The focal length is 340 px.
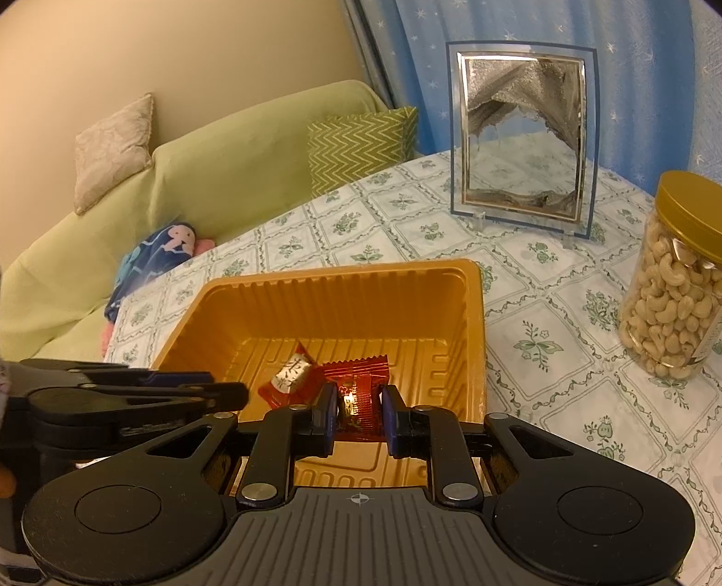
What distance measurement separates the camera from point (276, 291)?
12.25 inches

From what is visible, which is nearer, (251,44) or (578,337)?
(578,337)

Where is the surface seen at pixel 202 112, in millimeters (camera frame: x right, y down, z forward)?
(-698, -813, 1257)

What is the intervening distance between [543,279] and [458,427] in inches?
10.97

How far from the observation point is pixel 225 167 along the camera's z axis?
1150 millimetres

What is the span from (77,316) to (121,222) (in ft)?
2.026

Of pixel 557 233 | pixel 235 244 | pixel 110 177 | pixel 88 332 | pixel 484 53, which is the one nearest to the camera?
pixel 484 53

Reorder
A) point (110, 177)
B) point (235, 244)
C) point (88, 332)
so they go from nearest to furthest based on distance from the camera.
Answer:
point (235, 244)
point (110, 177)
point (88, 332)

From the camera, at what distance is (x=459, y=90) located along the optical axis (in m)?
0.333

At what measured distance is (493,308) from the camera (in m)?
0.295

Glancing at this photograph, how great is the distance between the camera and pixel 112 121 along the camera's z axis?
41.99 inches

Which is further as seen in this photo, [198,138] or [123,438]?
[198,138]

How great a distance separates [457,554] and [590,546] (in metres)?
0.023

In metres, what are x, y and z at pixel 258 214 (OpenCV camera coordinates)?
(-0.400, -0.309, 1.283)

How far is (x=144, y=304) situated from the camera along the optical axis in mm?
479

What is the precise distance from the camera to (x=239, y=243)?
0.526 meters

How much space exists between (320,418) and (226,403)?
11.6 cm

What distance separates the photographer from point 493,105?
320 mm

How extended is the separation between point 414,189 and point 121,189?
3.981 ft

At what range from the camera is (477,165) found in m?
0.364

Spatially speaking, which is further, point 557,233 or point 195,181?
point 195,181

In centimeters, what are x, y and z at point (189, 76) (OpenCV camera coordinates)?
(-75.6, -97.5, 116.3)

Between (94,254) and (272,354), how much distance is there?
54.48 inches
